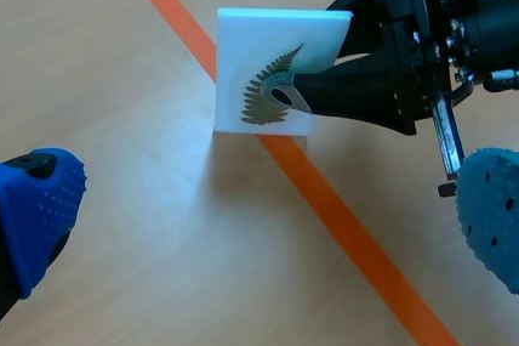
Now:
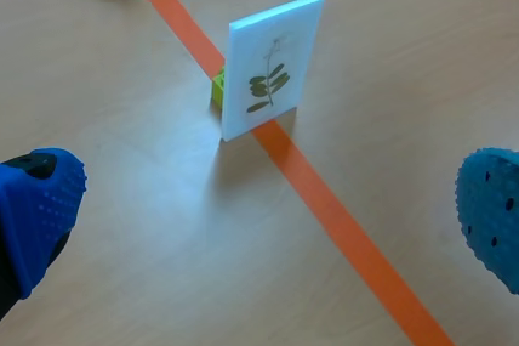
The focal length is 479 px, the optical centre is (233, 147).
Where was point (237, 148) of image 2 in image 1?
[235, 144]
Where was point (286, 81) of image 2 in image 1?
moved
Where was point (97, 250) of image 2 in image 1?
[98, 249]
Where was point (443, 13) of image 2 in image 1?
hidden
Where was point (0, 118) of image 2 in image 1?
[0, 118]
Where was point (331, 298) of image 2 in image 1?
[333, 296]
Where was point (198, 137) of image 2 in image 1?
[198, 136]
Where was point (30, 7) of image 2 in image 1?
[30, 7]
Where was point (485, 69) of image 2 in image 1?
hidden
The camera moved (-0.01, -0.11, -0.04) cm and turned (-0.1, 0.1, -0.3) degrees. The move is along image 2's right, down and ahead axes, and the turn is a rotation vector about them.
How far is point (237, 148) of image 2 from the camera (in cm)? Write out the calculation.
Match in image 1: (235, 144)
Lens distortion: small
With the camera's turn undone = (235, 144) rotated by (0.1, -0.1, 0.3) degrees = (234, 143)
Disparity in y = 143 - 148 = -5 px, too small to triangulate
Depth by eye ≈ 30.0 cm
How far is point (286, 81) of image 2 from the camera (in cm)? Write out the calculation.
Match in image 1: it moved, so can't triangulate
Depth by eye ≈ 28.6 cm
